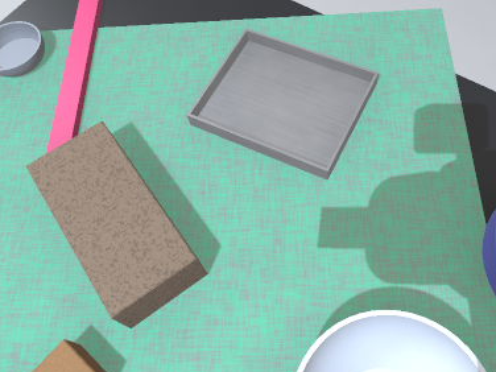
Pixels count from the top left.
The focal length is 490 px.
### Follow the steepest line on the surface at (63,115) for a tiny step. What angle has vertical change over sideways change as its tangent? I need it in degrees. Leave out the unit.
0

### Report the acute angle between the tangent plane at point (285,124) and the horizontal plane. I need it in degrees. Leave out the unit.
0

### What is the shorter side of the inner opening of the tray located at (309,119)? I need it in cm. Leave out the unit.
8.6

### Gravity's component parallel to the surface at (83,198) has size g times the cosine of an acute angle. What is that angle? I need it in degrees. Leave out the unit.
90

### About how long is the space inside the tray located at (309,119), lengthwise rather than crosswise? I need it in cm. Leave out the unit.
10.7

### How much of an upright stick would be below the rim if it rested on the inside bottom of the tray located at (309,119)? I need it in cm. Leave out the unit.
1.1

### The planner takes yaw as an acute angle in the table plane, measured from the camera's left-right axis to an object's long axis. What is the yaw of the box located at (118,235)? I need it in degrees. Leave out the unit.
55

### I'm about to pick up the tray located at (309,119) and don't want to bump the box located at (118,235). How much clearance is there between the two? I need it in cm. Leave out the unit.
5.1

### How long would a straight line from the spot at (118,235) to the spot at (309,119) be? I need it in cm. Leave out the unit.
15.5

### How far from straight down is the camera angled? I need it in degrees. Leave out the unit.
28

